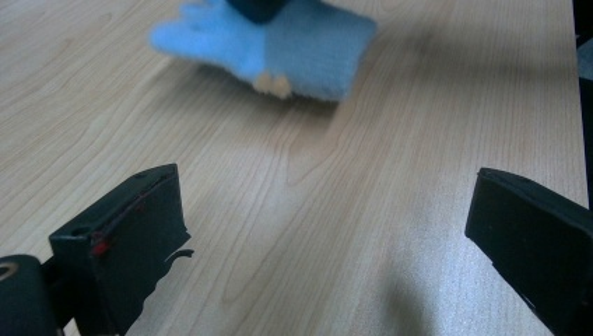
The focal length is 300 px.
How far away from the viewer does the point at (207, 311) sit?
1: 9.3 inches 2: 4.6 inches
2
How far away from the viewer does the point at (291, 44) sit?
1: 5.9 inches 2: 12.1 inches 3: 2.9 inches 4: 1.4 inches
1
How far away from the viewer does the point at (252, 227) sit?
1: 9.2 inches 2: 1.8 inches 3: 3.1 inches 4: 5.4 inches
4
